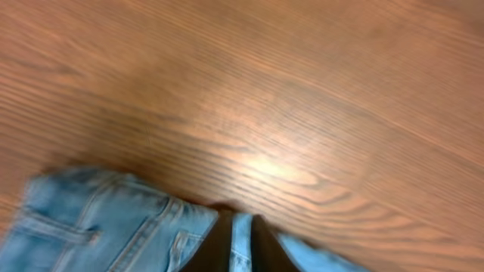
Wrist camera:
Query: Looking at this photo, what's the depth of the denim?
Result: 20.0 cm
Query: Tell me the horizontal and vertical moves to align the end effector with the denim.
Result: 11.8 cm left and 8.0 cm down
